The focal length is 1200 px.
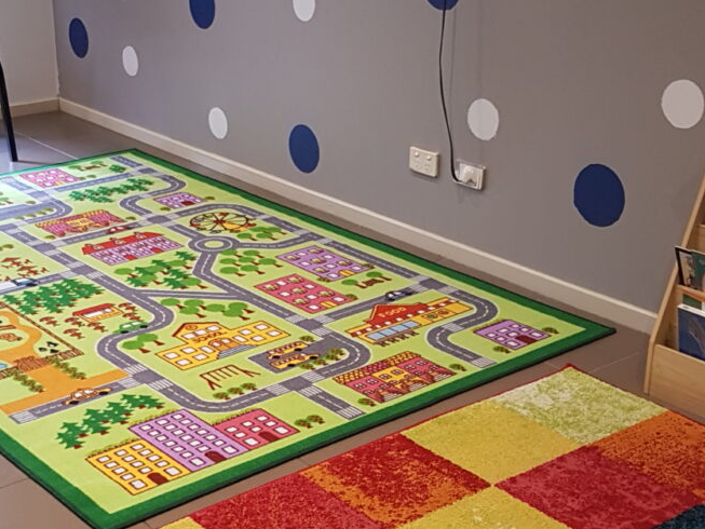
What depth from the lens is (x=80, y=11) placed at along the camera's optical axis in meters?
5.75

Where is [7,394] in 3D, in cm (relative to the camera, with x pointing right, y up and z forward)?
(-94, -35, 319)

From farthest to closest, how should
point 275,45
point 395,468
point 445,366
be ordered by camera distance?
point 275,45 → point 445,366 → point 395,468

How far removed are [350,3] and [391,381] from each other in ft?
5.24

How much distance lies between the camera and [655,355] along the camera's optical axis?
3285 millimetres

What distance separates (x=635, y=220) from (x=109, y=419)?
1668 mm

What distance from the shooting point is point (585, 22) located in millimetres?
3615

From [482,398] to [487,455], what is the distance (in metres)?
0.33

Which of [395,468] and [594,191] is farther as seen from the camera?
[594,191]

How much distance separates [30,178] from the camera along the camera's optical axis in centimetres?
500

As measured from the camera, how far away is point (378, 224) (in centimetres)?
448

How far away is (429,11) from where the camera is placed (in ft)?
13.3

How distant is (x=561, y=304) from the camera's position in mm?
3904

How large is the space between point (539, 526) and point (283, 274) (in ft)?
5.28

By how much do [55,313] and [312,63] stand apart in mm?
1476

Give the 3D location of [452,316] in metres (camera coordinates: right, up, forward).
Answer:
(0.31, -0.17, 3.78)

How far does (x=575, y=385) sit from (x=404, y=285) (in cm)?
83

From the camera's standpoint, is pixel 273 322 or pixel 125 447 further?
pixel 273 322

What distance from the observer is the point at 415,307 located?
3839mm

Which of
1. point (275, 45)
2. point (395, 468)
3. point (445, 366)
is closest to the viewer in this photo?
point (395, 468)

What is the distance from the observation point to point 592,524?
8.90ft

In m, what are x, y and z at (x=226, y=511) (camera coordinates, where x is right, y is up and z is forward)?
(-0.29, -0.56, 2.70)

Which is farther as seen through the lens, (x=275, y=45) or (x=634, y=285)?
(x=275, y=45)
